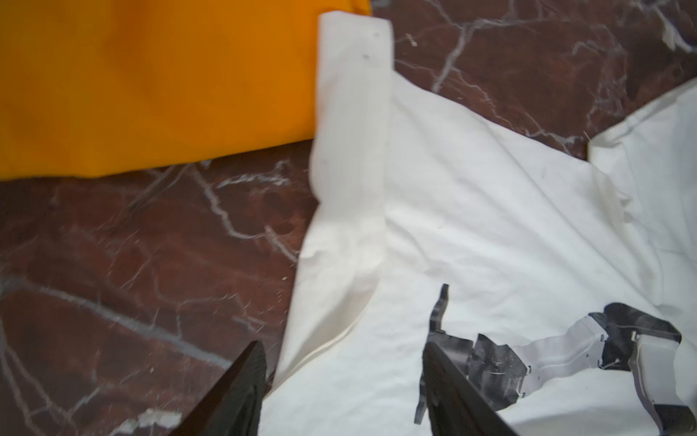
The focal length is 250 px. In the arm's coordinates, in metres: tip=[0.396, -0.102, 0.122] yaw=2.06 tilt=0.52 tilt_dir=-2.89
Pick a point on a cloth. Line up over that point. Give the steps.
Cloth: at (550, 237)
Going straight down, the gripper lands at: (327, 288)
Gap right in the picture ≈ 0.209 m
Gap up in the picture ≈ 0.037 m
Picture right, in the arm's axes = (cos(yaw), sin(yaw)) = (cos(2.06), sin(2.06)) = (-0.470, 0.883)
Picture up, in the arm's axes = (-sin(yaw), cos(yaw)) = (-0.883, -0.470)
Move = gap right × picture right + gap up × picture up = 0.209 × (-0.470, 0.883) + 0.037 × (-0.883, -0.470) = (-0.131, 0.167) m
Goal = tip + move = (0.396, -0.102) + (-0.131, 0.167) = (0.265, 0.065) m
Length of the move = √((-0.131)² + 0.167²) = 0.212 m
Already lined up (within 0.02 m)? 0.212 ≥ 0.02, so no
